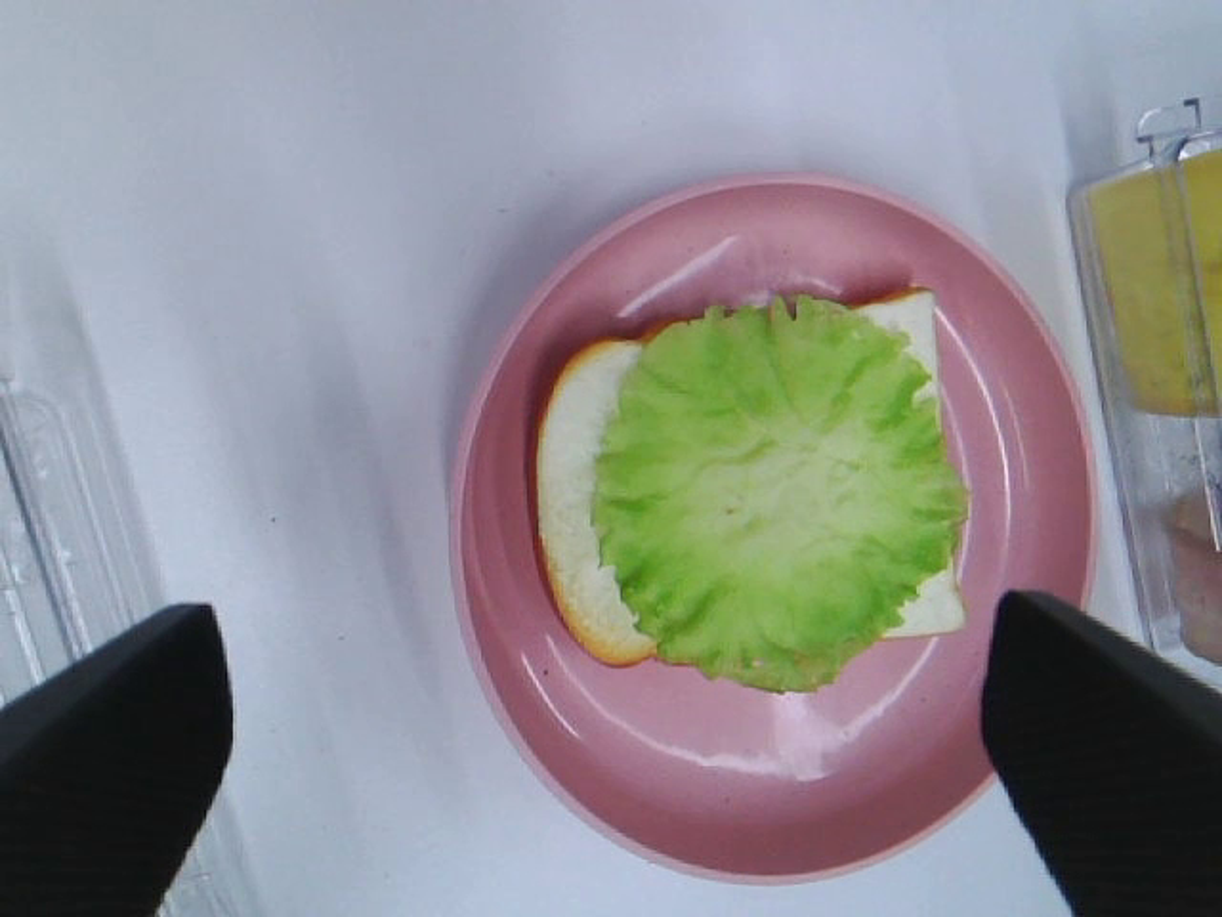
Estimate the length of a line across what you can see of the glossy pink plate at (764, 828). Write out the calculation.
Physical span: about 20.4 cm
Edges: (603, 826), (929, 215)
Span in the image = sqrt((929 - 603)^2 + (826 - 215)^2) = 693 px
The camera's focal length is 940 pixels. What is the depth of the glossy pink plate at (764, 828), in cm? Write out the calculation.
Distance from the camera = focal length * physical span / span in the image = 940 * 20.4 / 693 = 27.7 cm
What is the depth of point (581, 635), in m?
0.271
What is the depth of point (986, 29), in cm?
32.5
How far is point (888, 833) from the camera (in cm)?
29.5
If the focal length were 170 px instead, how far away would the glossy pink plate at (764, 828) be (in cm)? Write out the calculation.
Distance from the camera = focal length * physical span / span in the image = 170 * 20.4 / 693 = 5.0 cm
